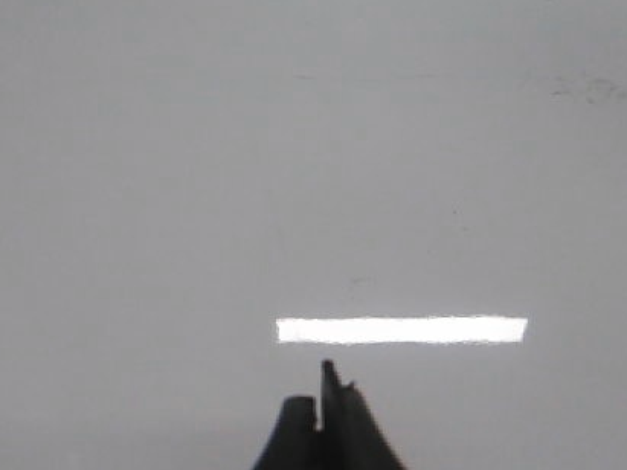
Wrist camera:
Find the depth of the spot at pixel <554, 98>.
34.6 cm from the camera.
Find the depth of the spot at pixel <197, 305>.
33.9 cm from the camera.
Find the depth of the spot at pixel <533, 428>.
31.9 cm from the camera.
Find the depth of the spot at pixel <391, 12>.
35.5 cm from the camera.
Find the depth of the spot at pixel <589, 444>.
31.6 cm from the camera.
